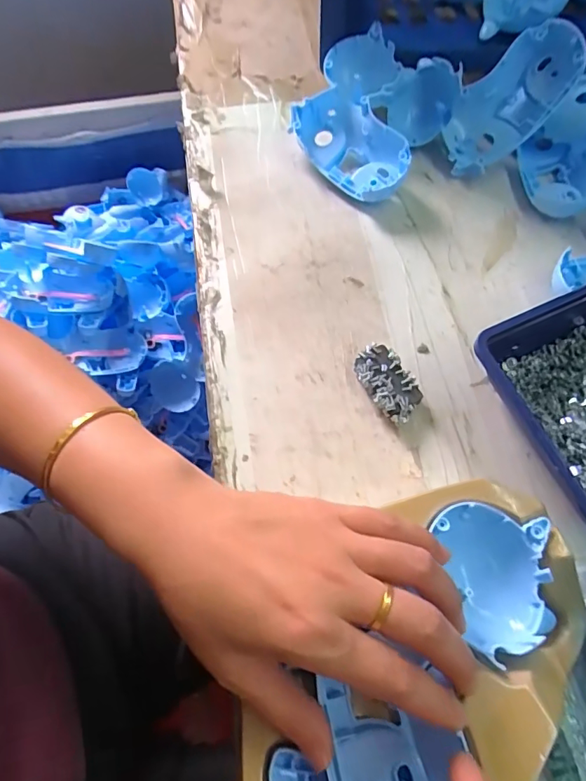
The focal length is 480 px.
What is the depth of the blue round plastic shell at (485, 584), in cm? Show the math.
Opposite edges: (491, 505), (492, 666)
Actual span: about 8.4 cm
Apparent span = sqrt((492 - 491)^2 + (666 - 505)^2) = 161 px
Depth = focal length * actual span / apparent span = 480 * 8.4 / 161 = 25.0 cm
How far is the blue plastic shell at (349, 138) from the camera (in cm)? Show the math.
Opposite edges: (293, 103), (395, 191)
Actual span: about 11.9 cm
Apparent span = sqrt((395 - 293)^2 + (191 - 103)^2) = 135 px
Depth = focal length * actual span / apparent span = 480 * 11.9 / 135 = 42.3 cm
